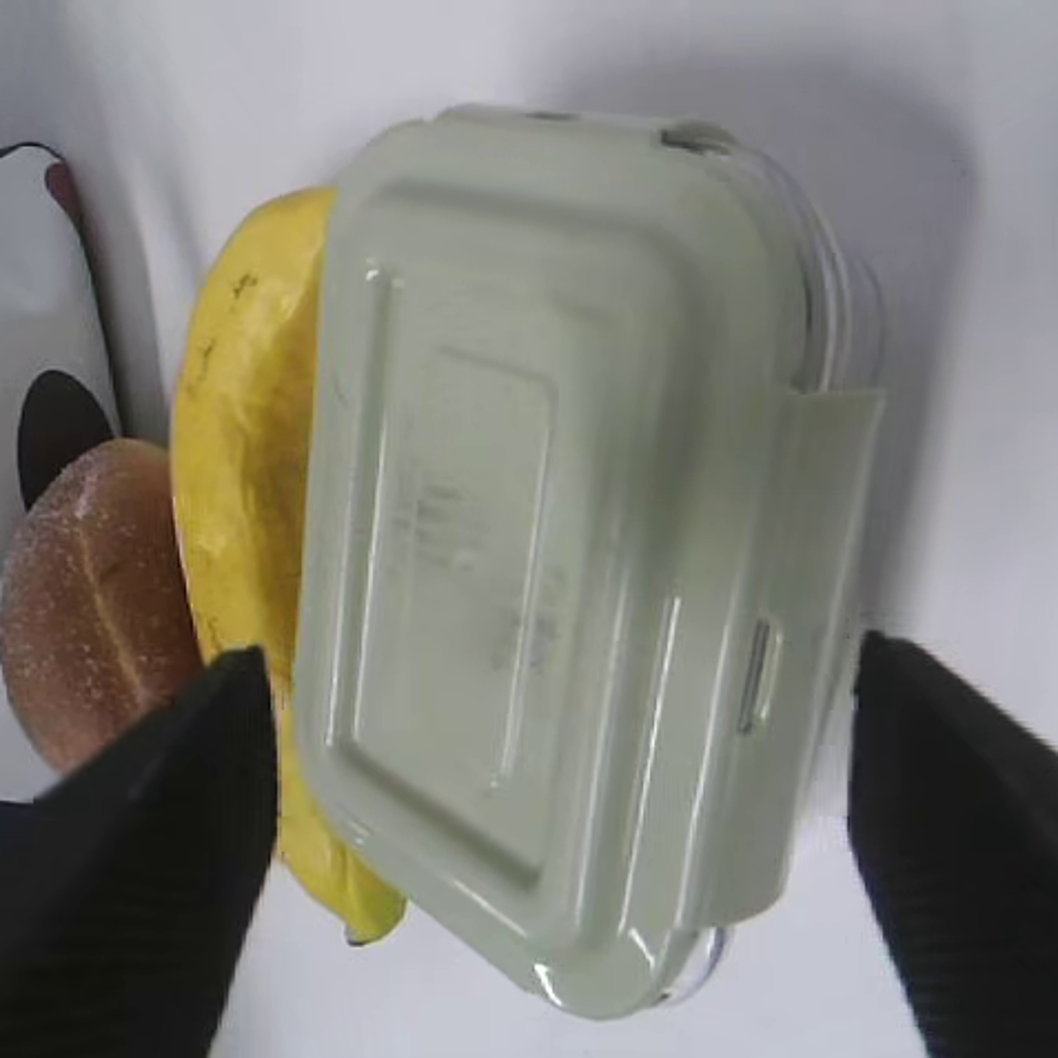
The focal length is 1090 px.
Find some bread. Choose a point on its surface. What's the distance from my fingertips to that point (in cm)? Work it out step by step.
Where the fingertips would meet: at (560, 720), depth ≈ 12.1 cm
Bread: at (94, 619), depth ≈ 29.6 cm
Ahead = object depth − fingertip depth = 29.6 − 12.1 = 17.5 cm
Right of the fingertips ≈ -12.8 cm
Down from the fingertips ≈ 0.9 cm
Distance = √(ahead² + right² + down²) = √(17.5² + (-12.8)² + 0.9²) = 21.7 cm
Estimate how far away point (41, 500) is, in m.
0.328
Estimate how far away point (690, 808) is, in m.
0.168
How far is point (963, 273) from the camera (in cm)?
19.0
